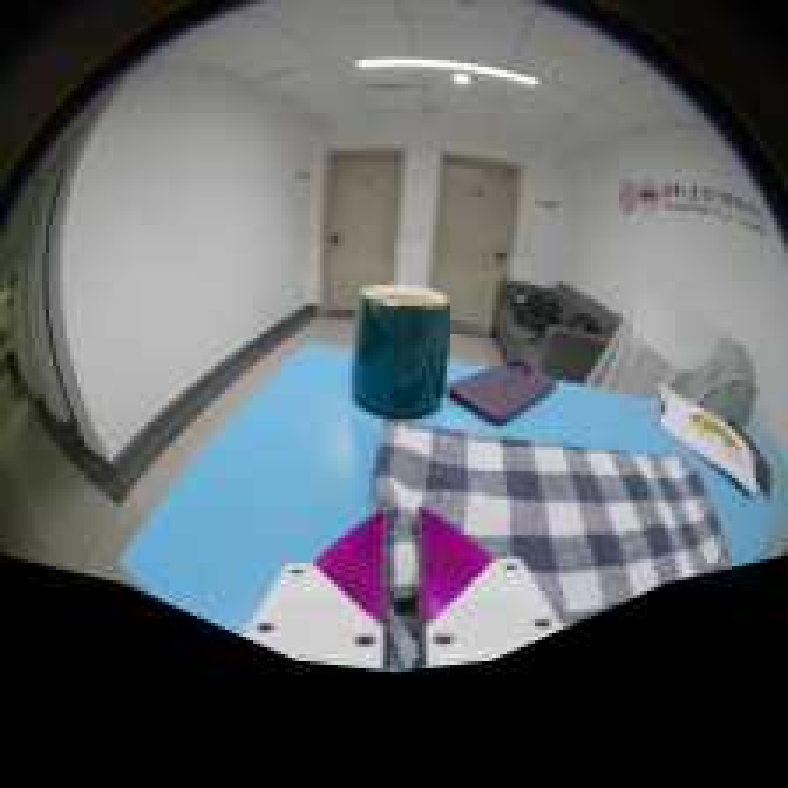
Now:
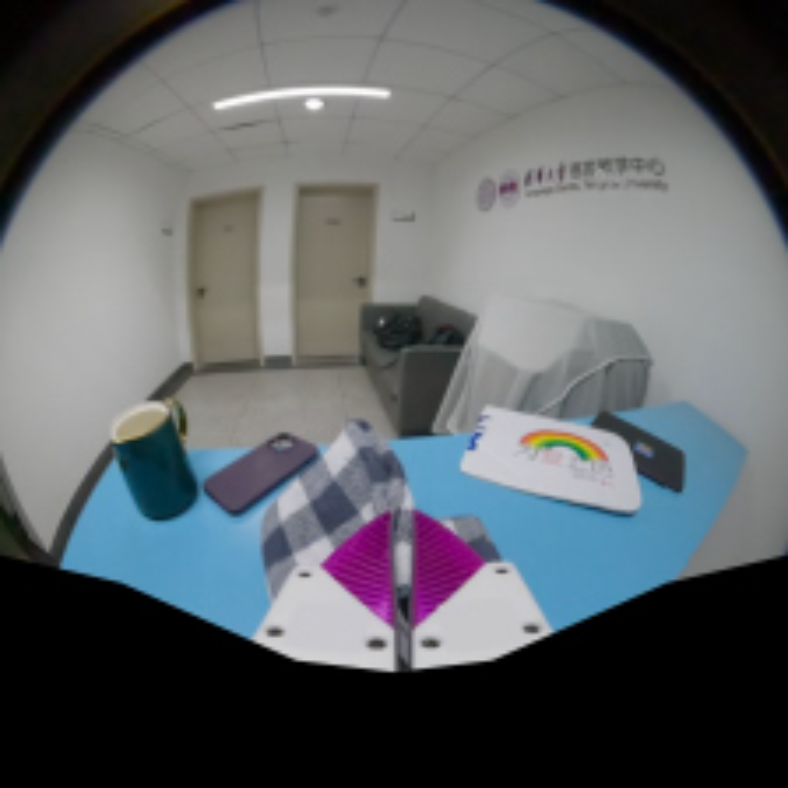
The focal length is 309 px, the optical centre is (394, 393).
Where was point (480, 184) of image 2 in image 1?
[622, 185]
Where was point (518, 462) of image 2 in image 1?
[693, 434]
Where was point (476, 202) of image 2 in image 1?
[618, 201]
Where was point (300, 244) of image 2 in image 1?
[443, 210]
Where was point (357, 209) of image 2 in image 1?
[500, 185]
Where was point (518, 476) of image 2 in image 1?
[697, 443]
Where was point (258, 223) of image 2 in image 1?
[401, 182]
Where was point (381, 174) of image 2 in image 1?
[525, 156]
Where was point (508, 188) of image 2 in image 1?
[648, 195]
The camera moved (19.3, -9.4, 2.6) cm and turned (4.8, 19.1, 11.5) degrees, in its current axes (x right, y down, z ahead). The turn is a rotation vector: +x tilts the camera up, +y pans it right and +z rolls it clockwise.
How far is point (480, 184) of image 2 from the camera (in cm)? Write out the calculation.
In image 1: (622, 185)
Lens distortion: too large to triangulate
Estimated depth ≈ 212.5 cm
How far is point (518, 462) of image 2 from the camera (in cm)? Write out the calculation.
In image 1: (693, 434)
Lens distortion: too large to triangulate
Estimated depth ≈ 42.7 cm
